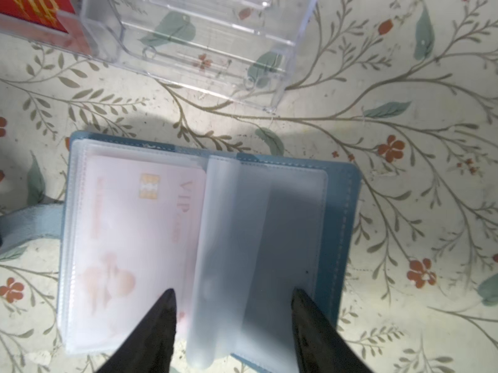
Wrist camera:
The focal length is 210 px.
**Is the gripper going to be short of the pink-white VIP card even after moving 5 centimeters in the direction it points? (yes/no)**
No.

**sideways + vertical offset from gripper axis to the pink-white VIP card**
Left by 5 centimeters / up by 3 centimeters.

